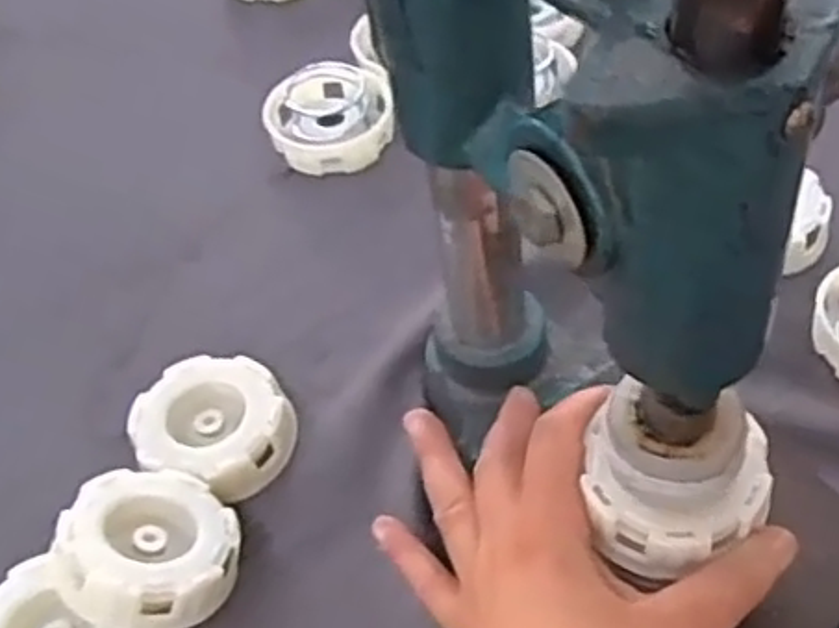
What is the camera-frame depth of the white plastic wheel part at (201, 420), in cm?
43.8
